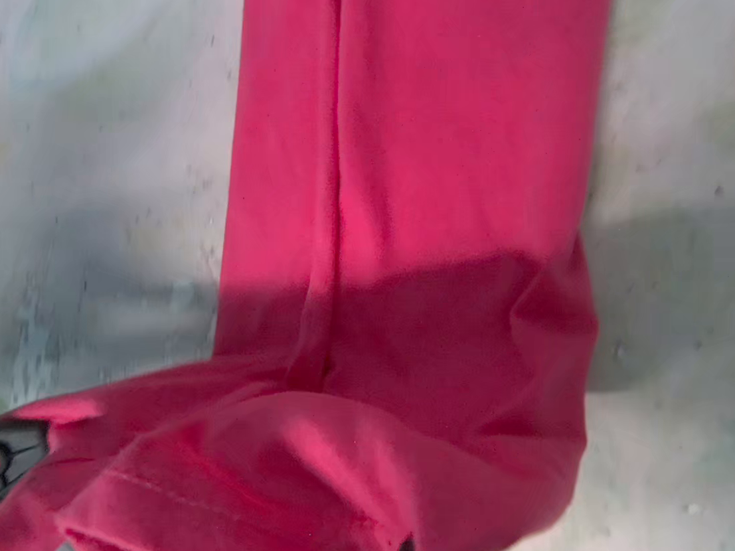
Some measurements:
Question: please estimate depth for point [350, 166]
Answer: That's 21.2 cm.

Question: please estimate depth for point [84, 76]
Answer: That's 34.8 cm.

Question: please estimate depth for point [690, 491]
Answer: That's 14.5 cm.

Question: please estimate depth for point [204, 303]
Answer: That's 27.2 cm.

